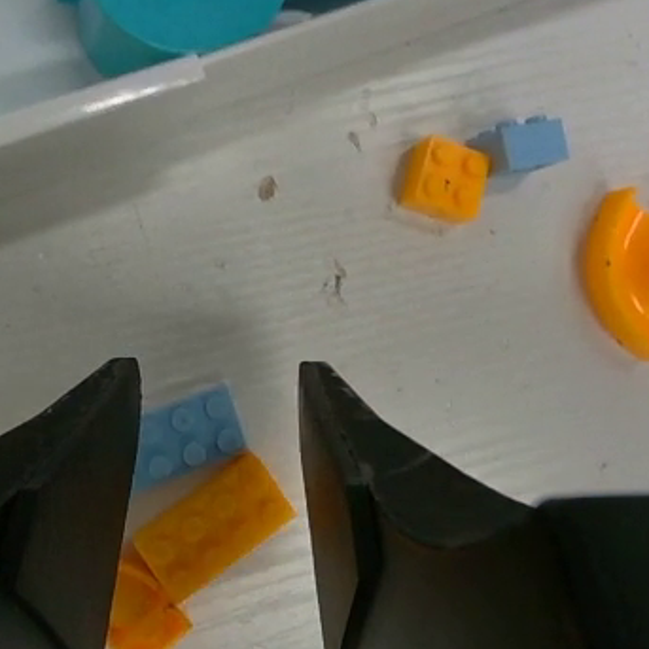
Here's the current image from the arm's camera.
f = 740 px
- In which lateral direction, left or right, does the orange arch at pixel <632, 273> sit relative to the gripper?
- Right.
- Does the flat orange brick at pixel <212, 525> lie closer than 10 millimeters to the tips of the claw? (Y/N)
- N.
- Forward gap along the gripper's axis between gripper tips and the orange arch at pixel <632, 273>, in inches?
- Approx. 1.5 inches.
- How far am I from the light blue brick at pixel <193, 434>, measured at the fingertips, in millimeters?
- Approx. 21 millimeters.
